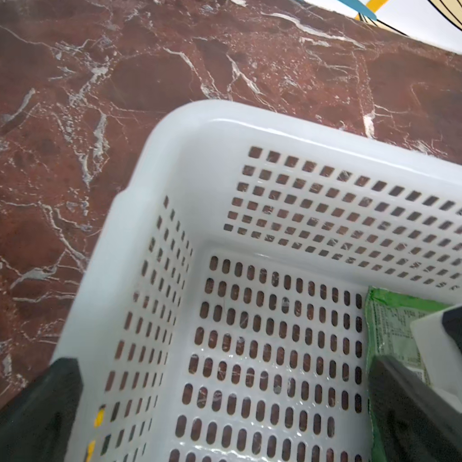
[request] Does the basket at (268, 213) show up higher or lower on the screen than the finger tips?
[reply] In the image, the basket at (268, 213) appears higher than the finger tips.
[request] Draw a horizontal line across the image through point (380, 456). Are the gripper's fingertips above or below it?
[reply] In the image, the gripper's fingertips are above point (380, 456).
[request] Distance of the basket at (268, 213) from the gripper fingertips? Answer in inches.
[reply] My estimate: 4.5 inches.
